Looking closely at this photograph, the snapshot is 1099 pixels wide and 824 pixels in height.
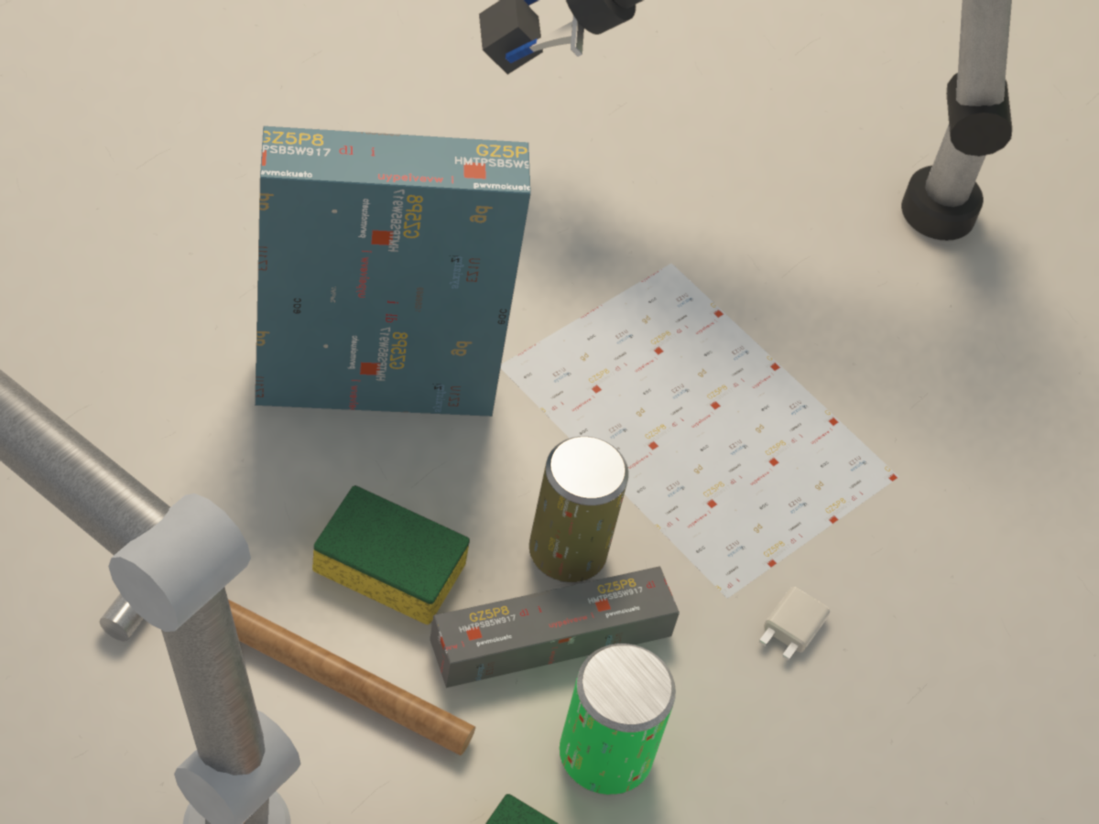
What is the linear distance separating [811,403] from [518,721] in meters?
0.425

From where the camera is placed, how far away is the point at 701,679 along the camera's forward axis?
1.697 m

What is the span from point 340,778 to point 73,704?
0.212 meters

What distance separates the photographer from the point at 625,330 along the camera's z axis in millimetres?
1905

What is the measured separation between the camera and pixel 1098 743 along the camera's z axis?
5.601 ft

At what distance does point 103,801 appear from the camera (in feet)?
5.152

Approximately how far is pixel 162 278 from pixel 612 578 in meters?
0.499

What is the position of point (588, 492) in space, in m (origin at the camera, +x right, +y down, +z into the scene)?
(0.030, 0.062, 1.643)

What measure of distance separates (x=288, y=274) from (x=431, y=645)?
0.316 meters

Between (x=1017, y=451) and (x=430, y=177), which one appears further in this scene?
(x=1017, y=451)

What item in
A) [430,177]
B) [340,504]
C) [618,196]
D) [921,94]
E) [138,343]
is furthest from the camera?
[921,94]

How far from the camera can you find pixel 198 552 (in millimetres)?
1293

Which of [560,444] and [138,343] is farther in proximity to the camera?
[138,343]

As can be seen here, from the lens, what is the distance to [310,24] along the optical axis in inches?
82.29

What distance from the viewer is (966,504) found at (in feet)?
6.021

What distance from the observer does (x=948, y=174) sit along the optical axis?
1.970 meters

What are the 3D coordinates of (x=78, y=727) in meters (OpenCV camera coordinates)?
(-0.357, 0.239, 1.604)
